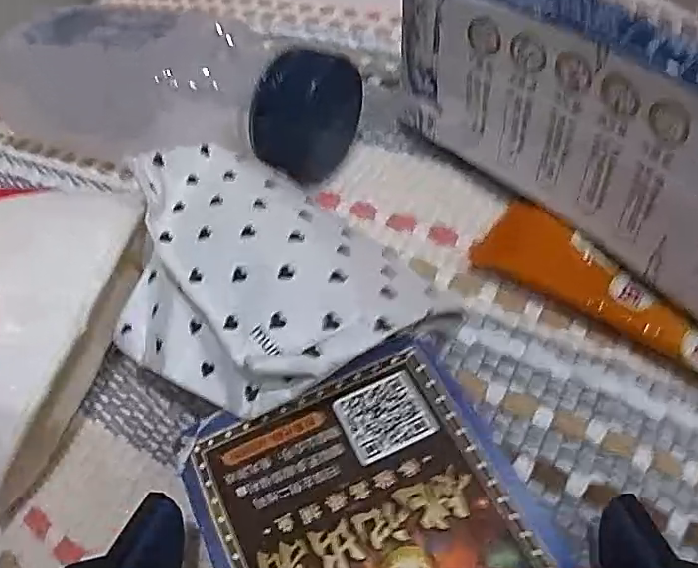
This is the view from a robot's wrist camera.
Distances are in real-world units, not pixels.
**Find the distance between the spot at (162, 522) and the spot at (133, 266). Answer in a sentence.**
distance from the spot at (162, 522) to the spot at (133, 266) is roughly 0.074 meters

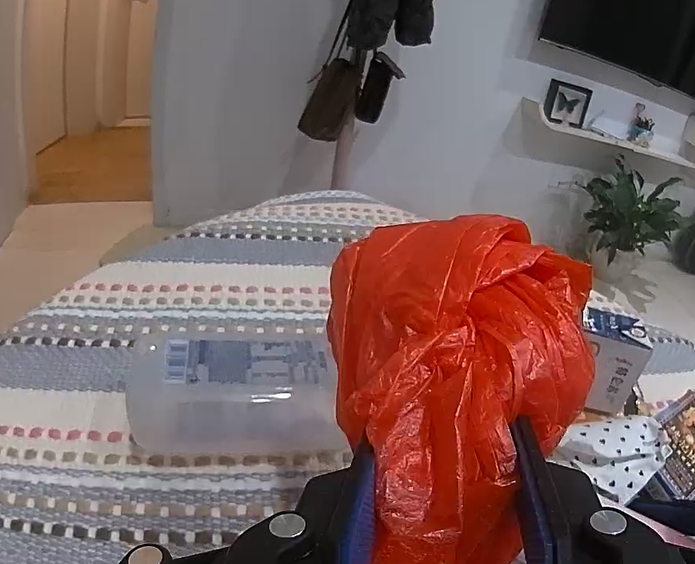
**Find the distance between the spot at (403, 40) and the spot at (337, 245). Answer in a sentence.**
distance from the spot at (403, 40) to the spot at (337, 245) is roughly 1.036 meters

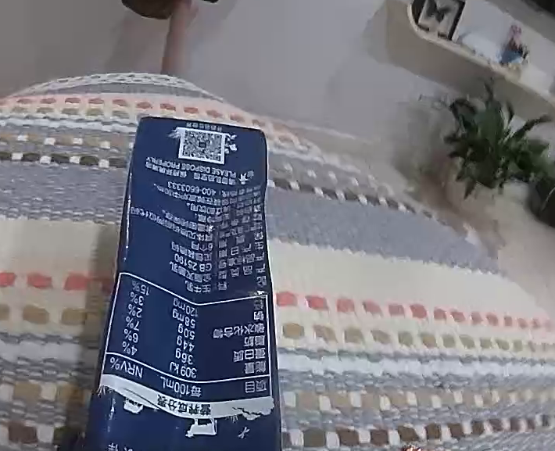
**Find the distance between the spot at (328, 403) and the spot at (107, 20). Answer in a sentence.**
distance from the spot at (328, 403) to the spot at (107, 20) is roughly 1.512 meters

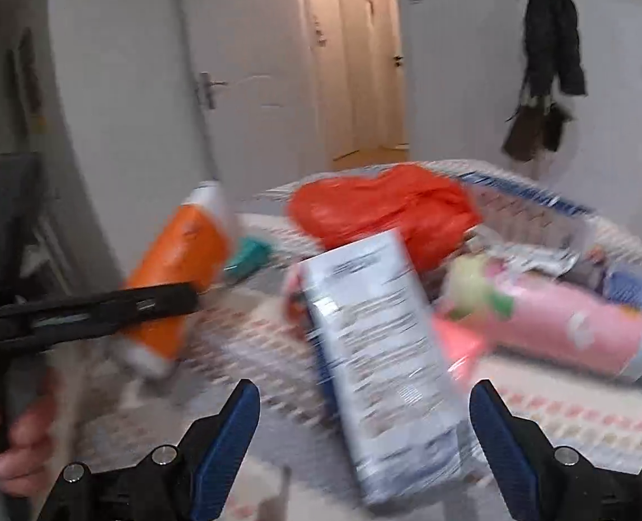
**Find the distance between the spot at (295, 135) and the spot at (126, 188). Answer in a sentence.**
distance from the spot at (295, 135) to the spot at (126, 188) is roughly 1.230 meters

